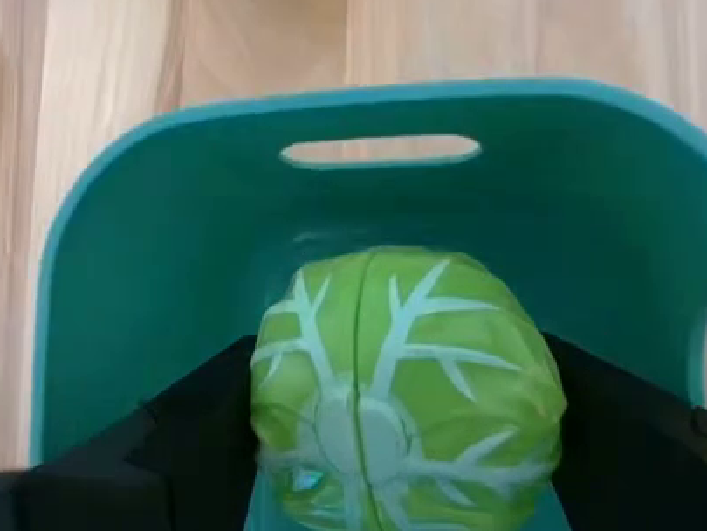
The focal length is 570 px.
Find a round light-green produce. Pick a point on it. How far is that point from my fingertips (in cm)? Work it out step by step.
Where the fingertips would meet: at (395, 358), depth ≈ 10.9 cm
Round light-green produce: at (411, 404), depth ≈ 7.3 cm
Ahead = object depth - fingertip depth = 7.3 - 10.9 = -3.6 cm
Right of the fingertips ≈ -0.1 cm
Down from the fingertips ≈ 0.0 cm
Total distance = √(ahead² + right² + down²) = √((-3.6)² + (-0.1)² + 0.0²) = 3.6 cm
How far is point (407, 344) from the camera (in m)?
0.07
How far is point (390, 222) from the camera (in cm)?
13.0
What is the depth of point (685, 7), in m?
0.12
